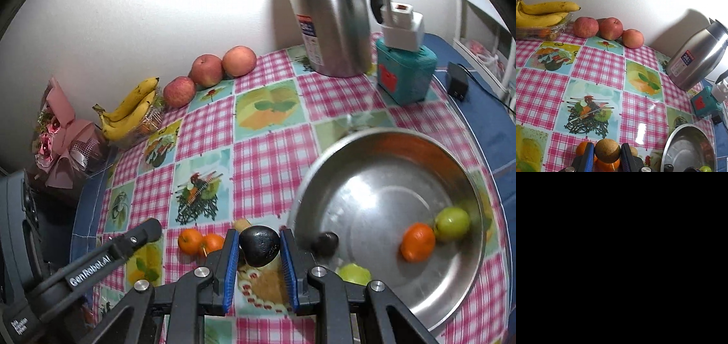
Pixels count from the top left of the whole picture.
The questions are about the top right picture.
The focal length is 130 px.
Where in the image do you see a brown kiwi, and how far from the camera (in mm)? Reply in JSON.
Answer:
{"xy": [607, 150], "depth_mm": 102}

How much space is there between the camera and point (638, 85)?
32.0 cm

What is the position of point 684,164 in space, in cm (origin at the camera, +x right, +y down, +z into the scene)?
(16.5, 18.4, 24.1)

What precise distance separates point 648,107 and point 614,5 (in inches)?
13.46

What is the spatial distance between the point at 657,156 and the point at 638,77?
0.672ft

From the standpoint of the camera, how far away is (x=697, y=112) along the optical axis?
1.177ft

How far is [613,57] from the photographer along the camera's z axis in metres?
0.349

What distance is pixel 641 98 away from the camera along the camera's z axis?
11.88 inches

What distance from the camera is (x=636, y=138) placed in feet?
0.771

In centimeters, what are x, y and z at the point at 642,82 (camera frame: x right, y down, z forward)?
(5.3, -1.0, 33.2)

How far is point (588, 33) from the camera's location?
0.346 metres

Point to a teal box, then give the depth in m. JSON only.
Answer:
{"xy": [704, 102], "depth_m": 0.337}

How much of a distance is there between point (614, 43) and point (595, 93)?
0.218 meters

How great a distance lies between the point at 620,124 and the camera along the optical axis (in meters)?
0.240

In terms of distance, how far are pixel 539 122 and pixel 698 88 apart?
560mm

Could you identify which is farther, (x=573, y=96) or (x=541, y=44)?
(x=541, y=44)

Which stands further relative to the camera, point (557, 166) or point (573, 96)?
point (573, 96)

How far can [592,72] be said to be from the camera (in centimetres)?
28.8

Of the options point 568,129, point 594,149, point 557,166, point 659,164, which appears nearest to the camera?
point 594,149

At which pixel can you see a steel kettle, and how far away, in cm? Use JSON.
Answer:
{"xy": [700, 55], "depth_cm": 31.4}
